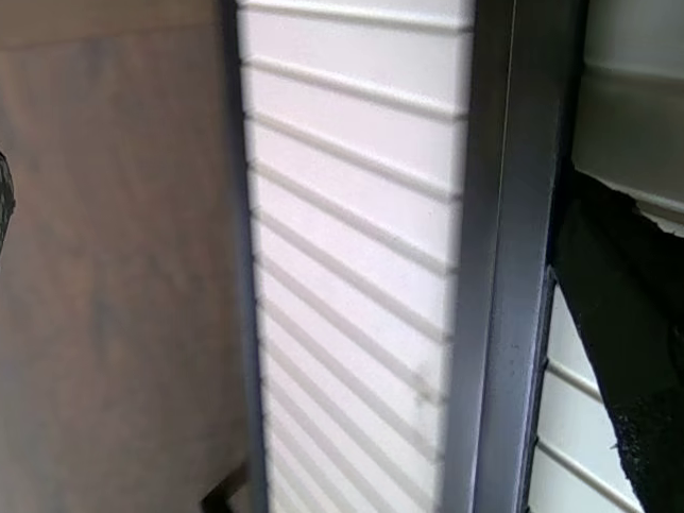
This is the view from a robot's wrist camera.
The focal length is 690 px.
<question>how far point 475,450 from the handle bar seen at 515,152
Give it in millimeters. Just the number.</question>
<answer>74</answer>
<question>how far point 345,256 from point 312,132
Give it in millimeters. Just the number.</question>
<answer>41</answer>
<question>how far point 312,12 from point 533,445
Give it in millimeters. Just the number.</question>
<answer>131</answer>
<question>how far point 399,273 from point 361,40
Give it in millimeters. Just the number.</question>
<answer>64</answer>
